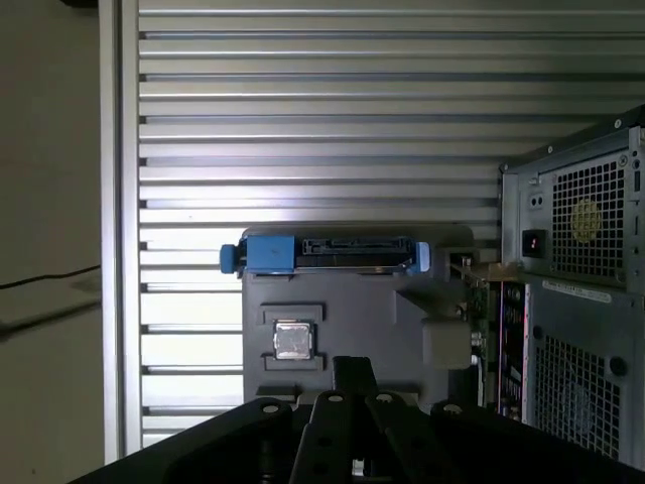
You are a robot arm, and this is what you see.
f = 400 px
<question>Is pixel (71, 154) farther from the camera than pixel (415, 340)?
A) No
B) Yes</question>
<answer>B</answer>
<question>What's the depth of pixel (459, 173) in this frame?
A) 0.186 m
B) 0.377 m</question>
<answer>B</answer>
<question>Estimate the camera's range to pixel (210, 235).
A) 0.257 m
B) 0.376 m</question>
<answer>B</answer>
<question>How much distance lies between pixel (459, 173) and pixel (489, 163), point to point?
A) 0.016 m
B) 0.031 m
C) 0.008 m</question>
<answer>B</answer>
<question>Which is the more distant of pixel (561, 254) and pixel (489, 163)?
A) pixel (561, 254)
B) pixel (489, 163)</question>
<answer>B</answer>
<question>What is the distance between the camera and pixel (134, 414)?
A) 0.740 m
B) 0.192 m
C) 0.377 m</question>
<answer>C</answer>
